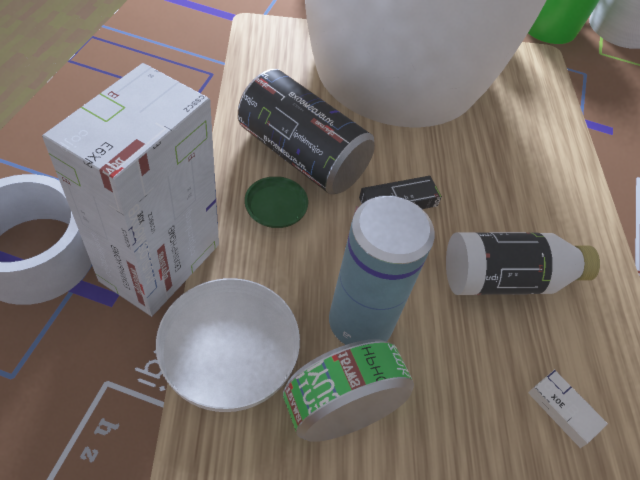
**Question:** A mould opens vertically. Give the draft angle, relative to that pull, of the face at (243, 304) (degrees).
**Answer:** 90 deg

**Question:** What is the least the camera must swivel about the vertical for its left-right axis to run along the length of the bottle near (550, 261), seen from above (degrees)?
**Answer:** 4 deg

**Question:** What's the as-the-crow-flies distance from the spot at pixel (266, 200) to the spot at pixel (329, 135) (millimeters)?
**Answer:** 84 millimetres

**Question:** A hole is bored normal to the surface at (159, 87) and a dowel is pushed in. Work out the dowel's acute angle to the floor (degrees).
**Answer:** 90 deg

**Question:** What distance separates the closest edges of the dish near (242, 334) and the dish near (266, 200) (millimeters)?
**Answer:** 64 millimetres

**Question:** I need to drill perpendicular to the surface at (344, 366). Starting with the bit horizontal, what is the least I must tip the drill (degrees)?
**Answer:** 79 deg

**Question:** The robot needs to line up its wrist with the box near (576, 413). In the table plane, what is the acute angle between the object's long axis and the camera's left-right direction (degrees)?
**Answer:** 53 deg

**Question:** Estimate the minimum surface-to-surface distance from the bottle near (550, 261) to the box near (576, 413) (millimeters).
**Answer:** 65 millimetres

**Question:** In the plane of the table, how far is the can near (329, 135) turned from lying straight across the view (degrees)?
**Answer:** 42 deg

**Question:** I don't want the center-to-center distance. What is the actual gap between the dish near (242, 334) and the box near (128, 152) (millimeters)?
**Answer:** 13 millimetres

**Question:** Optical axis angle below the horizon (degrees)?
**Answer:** 54 deg

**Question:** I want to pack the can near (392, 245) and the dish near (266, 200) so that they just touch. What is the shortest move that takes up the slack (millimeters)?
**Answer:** 80 millimetres

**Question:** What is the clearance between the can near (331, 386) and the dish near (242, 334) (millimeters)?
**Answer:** 12 millimetres

